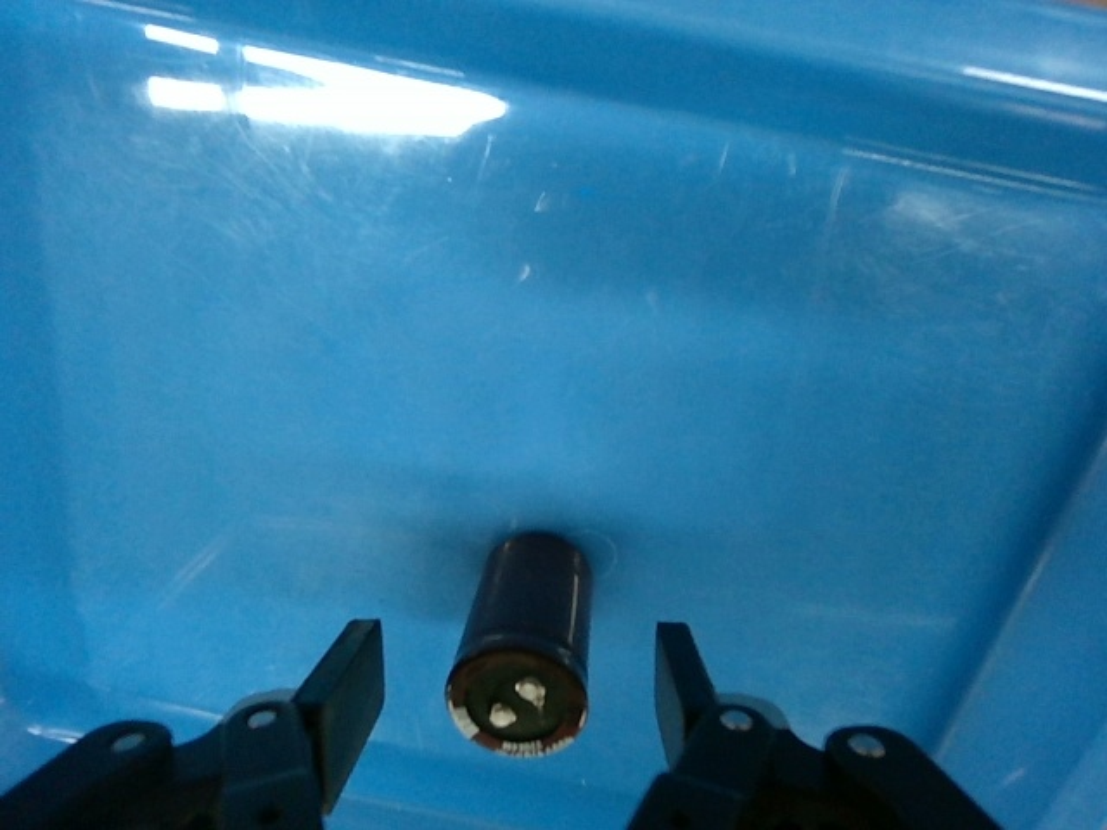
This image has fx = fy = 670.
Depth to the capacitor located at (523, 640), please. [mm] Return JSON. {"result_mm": 140}
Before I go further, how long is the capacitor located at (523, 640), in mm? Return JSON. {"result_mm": 52}
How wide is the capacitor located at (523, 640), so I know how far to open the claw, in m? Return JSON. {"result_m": 0.028}
